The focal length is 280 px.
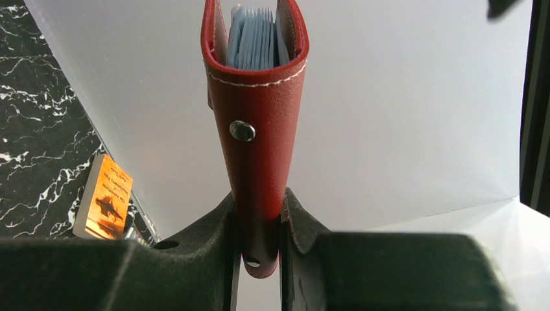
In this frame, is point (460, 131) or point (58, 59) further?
point (460, 131)

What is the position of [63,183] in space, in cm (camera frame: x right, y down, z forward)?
(-37.3, 4.4, 48.9)

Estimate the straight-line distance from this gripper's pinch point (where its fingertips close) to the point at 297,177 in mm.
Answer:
579

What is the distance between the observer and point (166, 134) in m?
0.657

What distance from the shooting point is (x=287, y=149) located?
0.083 metres

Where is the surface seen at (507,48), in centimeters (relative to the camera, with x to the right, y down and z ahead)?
(50.7, -24.1, 60.8)

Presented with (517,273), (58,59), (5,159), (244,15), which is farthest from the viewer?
(517,273)

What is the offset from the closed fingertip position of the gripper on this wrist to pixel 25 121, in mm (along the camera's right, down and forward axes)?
(-394, -77, 298)

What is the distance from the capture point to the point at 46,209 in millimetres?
445

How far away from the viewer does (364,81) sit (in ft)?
2.085

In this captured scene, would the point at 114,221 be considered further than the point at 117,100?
No

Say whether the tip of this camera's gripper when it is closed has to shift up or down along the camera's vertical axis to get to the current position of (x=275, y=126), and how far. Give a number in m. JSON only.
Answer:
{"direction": "up", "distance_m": 0.026}

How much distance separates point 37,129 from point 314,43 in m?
0.537

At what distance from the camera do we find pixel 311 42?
597 mm

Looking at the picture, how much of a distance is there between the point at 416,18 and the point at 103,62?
2.165 ft

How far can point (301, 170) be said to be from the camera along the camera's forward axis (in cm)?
71.5

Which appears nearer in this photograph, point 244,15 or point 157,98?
point 244,15

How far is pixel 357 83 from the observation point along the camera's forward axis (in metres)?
0.637

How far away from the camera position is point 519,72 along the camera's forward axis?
62.8 centimetres

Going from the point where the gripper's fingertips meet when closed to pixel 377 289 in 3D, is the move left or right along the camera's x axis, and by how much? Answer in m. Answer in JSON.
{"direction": "right", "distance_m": 0.019}

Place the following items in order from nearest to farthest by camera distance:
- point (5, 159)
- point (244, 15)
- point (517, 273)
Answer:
point (244, 15), point (5, 159), point (517, 273)

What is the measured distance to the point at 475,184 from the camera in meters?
0.762

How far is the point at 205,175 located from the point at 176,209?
13.2 centimetres

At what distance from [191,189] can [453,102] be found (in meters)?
0.673

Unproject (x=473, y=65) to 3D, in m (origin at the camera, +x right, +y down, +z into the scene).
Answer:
(0.444, -0.209, 0.623)

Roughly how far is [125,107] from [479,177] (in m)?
0.909

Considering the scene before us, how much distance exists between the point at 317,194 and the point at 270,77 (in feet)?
2.307
